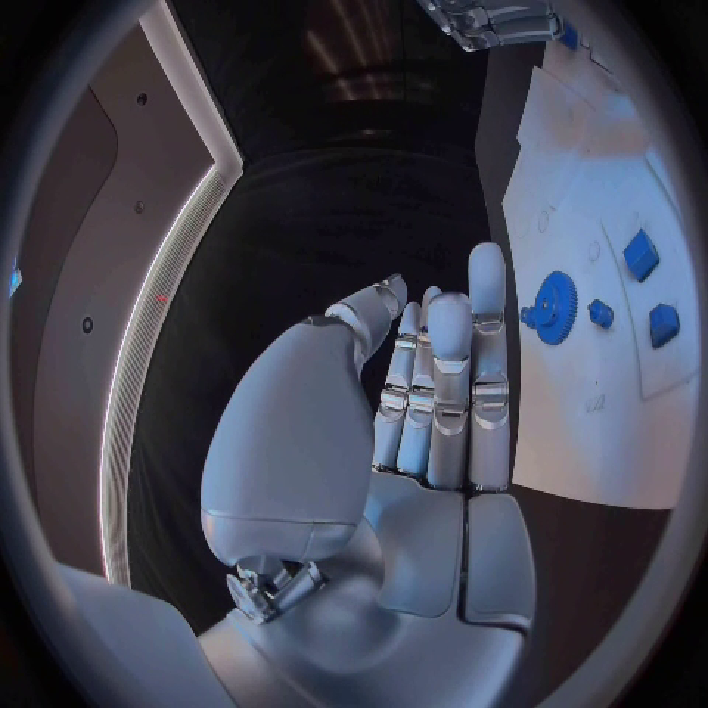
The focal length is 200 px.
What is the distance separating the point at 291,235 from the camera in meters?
0.835

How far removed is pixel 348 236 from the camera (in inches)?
29.70

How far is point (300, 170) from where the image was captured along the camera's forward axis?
1.001m

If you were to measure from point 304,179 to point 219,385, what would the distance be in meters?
0.965

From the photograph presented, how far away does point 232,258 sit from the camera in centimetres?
90.1

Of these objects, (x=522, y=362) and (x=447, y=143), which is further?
(x=447, y=143)

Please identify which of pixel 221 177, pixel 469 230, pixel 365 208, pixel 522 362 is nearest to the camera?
pixel 522 362

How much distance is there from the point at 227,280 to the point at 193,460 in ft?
2.262

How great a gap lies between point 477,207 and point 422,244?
313mm

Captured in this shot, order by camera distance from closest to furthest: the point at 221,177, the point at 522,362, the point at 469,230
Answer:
1. the point at 522,362
2. the point at 469,230
3. the point at 221,177

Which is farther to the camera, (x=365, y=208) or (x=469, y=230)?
(x=365, y=208)

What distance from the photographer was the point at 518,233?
0.715ft

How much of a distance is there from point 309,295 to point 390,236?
35.3 centimetres

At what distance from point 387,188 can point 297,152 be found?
804mm

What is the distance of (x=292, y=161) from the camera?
1062 millimetres

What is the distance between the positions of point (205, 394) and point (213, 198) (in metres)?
1.180

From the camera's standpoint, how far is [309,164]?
39.32 inches

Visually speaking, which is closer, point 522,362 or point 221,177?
point 522,362

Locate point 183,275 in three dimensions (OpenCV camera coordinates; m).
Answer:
(-1.088, -0.404, 0.955)

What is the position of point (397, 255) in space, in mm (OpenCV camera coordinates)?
(144, -285, 682)

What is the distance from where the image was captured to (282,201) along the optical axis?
0.940m

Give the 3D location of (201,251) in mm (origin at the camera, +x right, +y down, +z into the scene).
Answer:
(-1012, -542, 1020)

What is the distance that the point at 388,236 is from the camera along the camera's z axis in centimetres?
71.3
